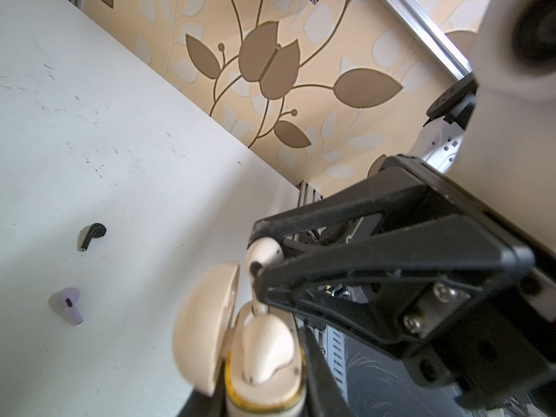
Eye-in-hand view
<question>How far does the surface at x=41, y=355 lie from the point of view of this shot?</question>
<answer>Depth: 0.181 meters.</answer>
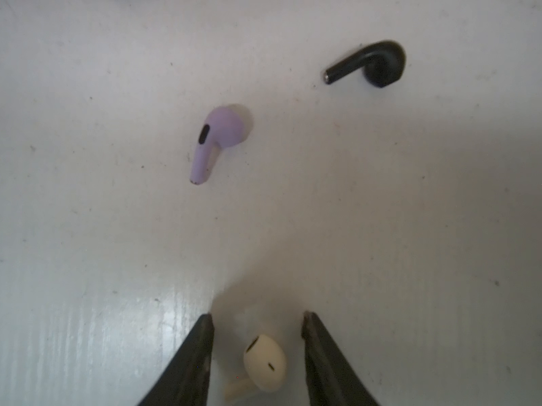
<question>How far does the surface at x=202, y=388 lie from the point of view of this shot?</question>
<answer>Depth: 0.077 meters.</answer>
